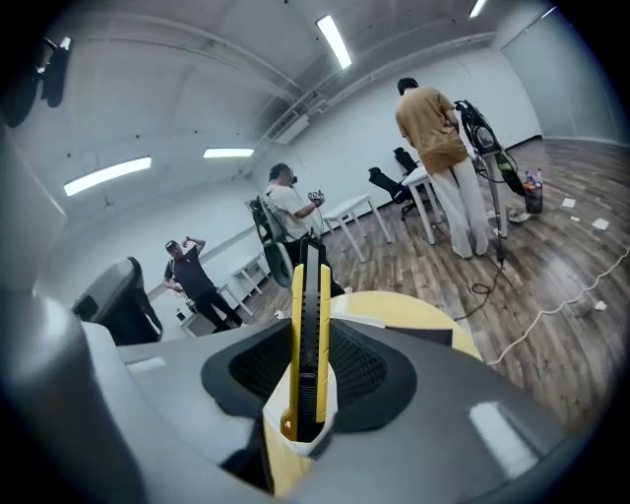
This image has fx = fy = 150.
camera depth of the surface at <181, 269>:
1441 mm
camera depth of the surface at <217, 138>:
2118 mm
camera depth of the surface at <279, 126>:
2568 mm
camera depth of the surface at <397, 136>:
2308 mm
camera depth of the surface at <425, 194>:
2278 mm
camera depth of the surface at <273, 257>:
1234 mm
